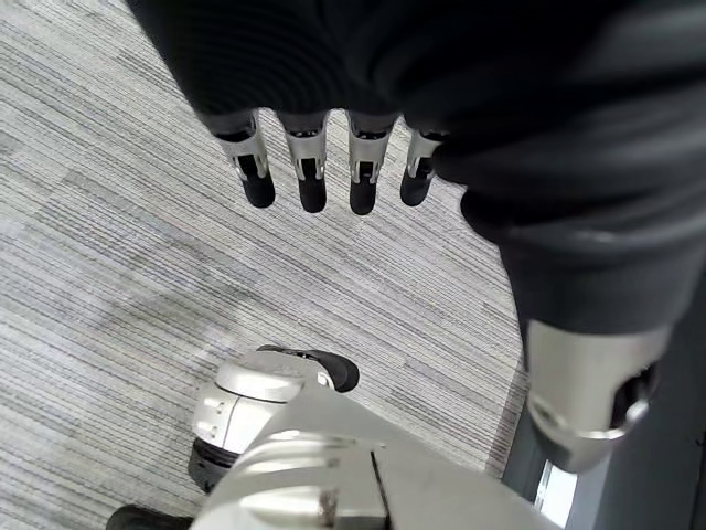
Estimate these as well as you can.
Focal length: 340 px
pixel column 6, row 163 depth (from camera): 20.8 inches.
depth excess of pixel column 468, row 276 over pixel column 204, row 289: 6.2 inches.
true distance pixel column 85, row 214 to pixel column 549, row 271: 27.1 inches.
camera depth of pixel column 85, row 214: 21.6 inches.
nearer item, pixel column 54, row 104 vs pixel column 549, row 271: Pixel column 549, row 271.
Euclidean pixel column 468, row 276–pixel column 204, row 289: 20.5 inches.
pixel column 513, row 422 camera distance: 28.0 inches.
pixel column 513, row 422 to pixel column 6, row 163 straight line: 39.5 inches.
